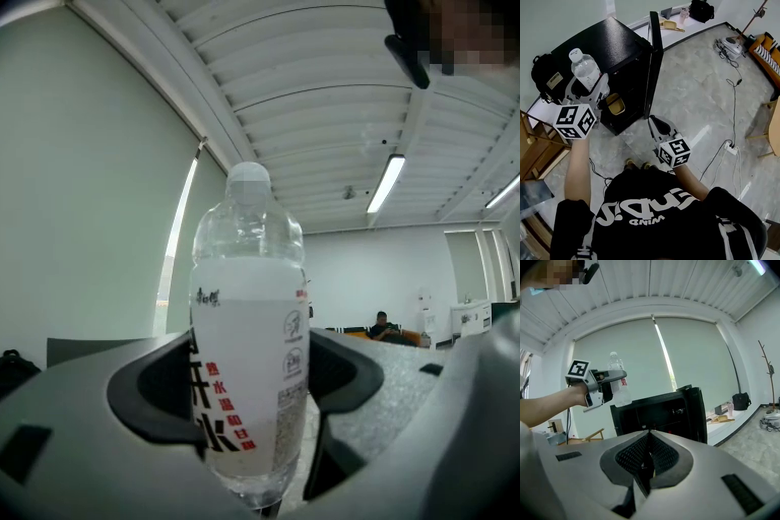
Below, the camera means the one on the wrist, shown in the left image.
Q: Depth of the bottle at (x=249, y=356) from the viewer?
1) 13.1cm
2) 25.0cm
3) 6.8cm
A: 3) 6.8cm
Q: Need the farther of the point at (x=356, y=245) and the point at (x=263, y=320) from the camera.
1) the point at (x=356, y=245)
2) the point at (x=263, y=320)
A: 1) the point at (x=356, y=245)
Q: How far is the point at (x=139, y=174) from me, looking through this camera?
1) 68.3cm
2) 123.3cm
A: 1) 68.3cm
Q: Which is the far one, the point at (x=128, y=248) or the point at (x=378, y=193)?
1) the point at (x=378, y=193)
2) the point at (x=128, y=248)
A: 1) the point at (x=378, y=193)
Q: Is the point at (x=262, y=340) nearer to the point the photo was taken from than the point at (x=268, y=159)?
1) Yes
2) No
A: 1) Yes
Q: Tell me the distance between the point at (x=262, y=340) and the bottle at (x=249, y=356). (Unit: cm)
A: 1.0cm
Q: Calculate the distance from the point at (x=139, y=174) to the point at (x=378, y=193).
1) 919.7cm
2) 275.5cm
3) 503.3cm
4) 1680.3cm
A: 2) 275.5cm
